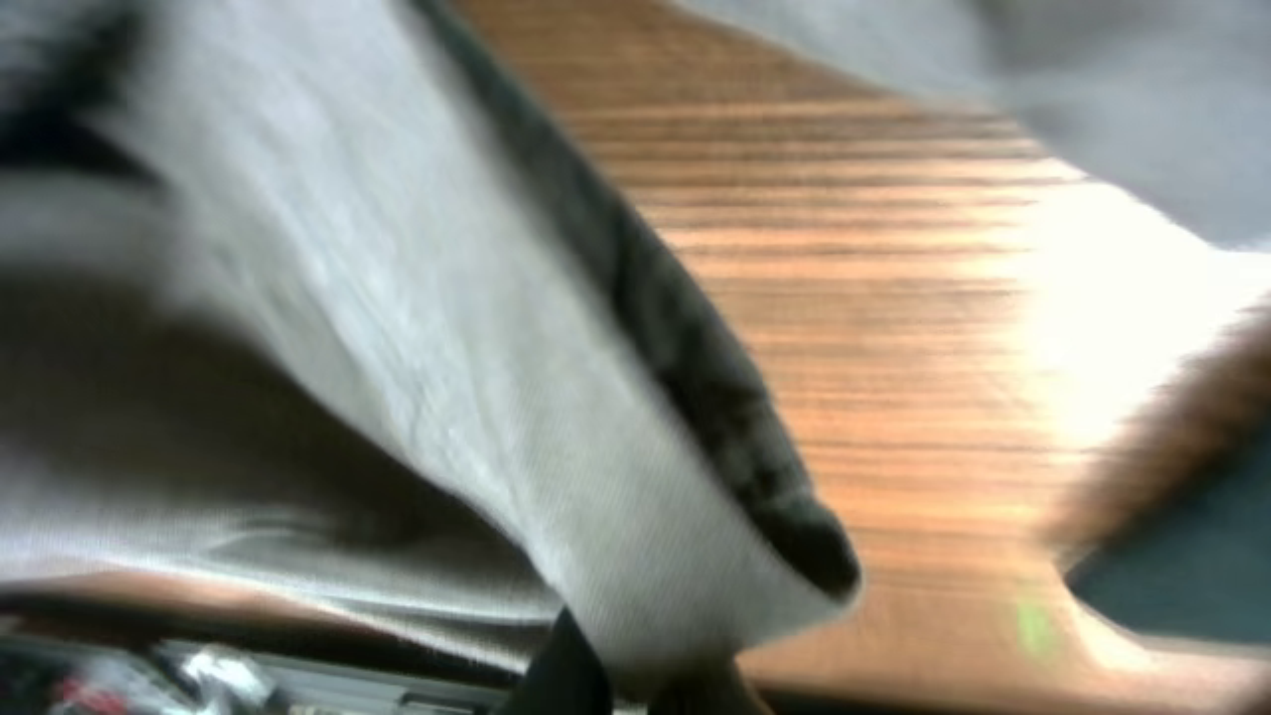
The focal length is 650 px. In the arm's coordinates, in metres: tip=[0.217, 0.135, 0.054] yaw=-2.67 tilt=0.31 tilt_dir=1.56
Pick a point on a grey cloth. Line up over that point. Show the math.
Grey cloth: at (386, 398)
Going straight down, the gripper lands at: (666, 365)
Offset right in the picture ≈ -0.068 m
Offset up in the picture ≈ -0.021 m
Picture right, in the arm's axes = (cos(yaw), sin(yaw)) = (cos(-2.67), sin(-2.67)) = (-0.891, -0.454)
Picture up, in the arm's axes = (-sin(yaw), cos(yaw)) = (0.454, -0.891)
Move = offset right · picture right + offset up · picture up = -0.068 · (-0.891, -0.454) + (-0.021) · (0.454, -0.891) = (0.051, 0.050) m
New position = tip + move = (0.217, 0.135) + (0.051, 0.050) = (0.268, 0.185) m
Distance to move = √(0.051² + 0.050²) = 0.071 m
Lined up before the move (within 0.02 m)? 0.071 ≥ 0.02, so no
